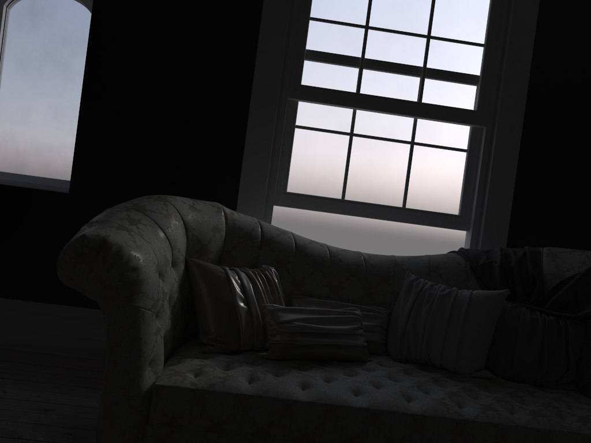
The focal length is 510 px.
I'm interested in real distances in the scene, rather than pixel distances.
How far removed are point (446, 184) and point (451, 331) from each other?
4.49 ft

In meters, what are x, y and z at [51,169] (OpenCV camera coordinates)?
(-1.79, -0.45, 3.76)

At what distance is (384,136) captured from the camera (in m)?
3.52

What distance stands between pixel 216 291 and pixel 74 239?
0.75 m

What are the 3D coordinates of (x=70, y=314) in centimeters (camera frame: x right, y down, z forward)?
(-151, 55, 343)

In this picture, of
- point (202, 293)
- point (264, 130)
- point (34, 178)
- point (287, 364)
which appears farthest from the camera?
point (34, 178)

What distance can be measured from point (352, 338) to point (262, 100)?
1734mm

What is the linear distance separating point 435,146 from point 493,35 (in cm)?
84

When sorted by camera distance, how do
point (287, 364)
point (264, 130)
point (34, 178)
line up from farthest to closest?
1. point (34, 178)
2. point (264, 130)
3. point (287, 364)

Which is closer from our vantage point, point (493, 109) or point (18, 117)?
point (493, 109)

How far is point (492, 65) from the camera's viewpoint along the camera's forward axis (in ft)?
11.4

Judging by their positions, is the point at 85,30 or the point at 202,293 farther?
the point at 85,30

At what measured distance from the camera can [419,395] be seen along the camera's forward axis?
2.06 metres

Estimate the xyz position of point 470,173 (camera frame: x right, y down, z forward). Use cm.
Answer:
(121, -40, 353)

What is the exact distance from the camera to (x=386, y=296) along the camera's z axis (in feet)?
9.37

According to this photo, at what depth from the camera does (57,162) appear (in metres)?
3.76

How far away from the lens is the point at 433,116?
11.4 feet

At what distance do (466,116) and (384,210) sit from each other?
0.84 m

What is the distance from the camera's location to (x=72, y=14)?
375 cm

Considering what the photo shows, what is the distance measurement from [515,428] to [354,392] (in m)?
0.62

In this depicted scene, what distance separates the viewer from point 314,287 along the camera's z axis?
282 centimetres

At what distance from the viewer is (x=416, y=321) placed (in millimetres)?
2615

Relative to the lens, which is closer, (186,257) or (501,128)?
(186,257)
